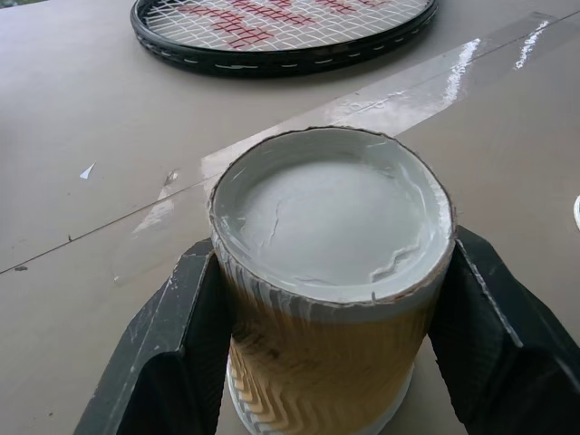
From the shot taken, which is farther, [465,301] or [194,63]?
[194,63]

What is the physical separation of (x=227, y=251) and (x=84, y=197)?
14.8cm

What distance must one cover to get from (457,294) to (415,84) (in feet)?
0.79

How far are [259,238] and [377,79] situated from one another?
9.68 inches

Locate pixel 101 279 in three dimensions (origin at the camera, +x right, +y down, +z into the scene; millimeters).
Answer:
(-78, 25, 147)

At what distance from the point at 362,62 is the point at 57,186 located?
242 mm

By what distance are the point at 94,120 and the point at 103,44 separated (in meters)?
0.14

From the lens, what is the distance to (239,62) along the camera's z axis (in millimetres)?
273

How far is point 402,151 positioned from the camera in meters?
0.09

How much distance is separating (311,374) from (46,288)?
0.13 metres

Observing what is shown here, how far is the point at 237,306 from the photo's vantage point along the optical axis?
0.244 ft

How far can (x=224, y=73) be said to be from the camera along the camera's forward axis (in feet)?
0.92

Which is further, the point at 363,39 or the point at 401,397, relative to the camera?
the point at 363,39

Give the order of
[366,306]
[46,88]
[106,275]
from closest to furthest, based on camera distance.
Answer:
[366,306] → [106,275] → [46,88]

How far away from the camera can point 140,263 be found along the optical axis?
153 millimetres

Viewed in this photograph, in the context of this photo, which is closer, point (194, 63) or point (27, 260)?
point (27, 260)

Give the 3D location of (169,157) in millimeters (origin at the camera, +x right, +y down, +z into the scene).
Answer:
(-70, -36, 208)

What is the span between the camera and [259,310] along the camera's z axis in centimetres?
6.8

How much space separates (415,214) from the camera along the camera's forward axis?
7.7cm

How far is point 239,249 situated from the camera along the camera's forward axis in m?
0.07

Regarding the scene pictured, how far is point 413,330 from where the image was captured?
72 millimetres

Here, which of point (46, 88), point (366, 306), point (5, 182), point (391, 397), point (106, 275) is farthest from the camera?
point (46, 88)

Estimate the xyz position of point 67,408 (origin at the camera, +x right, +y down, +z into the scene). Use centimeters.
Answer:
(-7.0, 6.0, 11.1)
